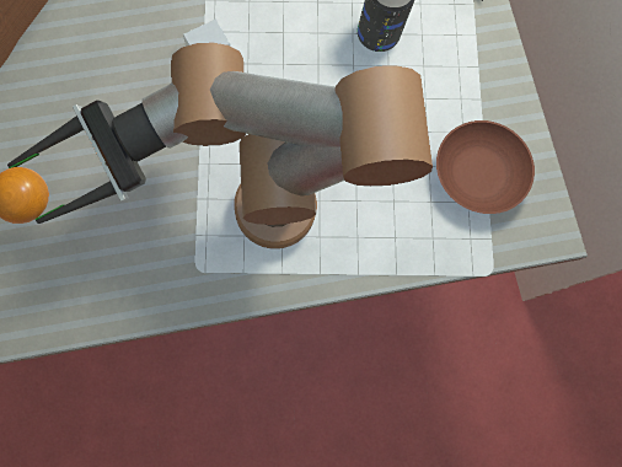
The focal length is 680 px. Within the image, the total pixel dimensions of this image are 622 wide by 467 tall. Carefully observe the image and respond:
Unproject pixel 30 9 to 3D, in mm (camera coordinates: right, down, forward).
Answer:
(-362, -289, 847)

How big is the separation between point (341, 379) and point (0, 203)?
3.286 feet

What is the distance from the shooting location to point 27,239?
92.6 cm

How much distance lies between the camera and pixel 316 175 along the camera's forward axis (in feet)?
2.356

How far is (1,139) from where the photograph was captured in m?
0.954

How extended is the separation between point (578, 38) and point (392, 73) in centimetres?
69.7

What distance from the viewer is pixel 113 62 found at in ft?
3.249

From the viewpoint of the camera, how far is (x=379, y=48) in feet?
3.299

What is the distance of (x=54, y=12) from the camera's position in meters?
1.001

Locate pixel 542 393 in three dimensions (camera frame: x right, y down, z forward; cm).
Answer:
(52.7, 36.4, 161.4)

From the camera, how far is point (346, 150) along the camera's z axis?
0.650m

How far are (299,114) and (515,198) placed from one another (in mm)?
410

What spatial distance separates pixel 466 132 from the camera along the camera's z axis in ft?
3.216

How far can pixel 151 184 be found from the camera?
37.57 inches

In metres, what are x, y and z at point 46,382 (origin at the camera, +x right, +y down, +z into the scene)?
(-0.604, 0.340, 1.541)
